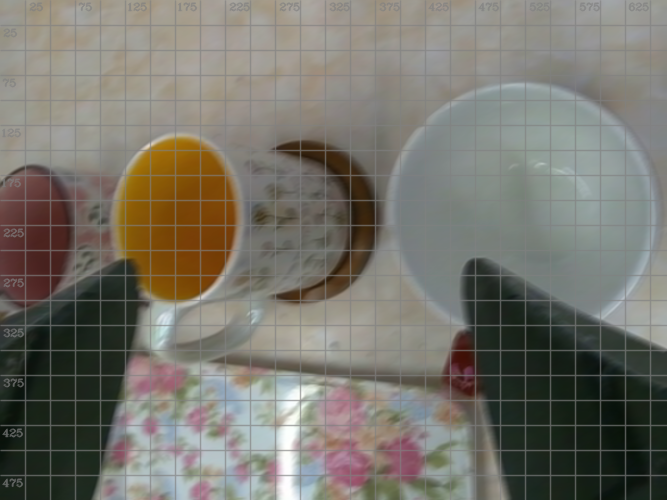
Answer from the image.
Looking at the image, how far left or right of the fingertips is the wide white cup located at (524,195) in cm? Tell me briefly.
About 12.0 centimetres to the right.
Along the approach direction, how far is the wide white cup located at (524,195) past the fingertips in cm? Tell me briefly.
Close to 12.4 centimetres.
